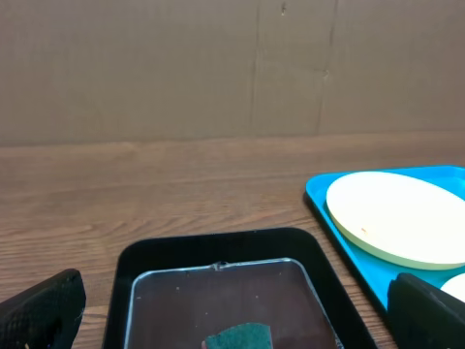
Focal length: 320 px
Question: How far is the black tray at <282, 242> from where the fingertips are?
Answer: 240 mm

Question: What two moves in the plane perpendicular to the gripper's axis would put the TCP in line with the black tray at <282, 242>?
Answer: right 47 mm and down 135 mm

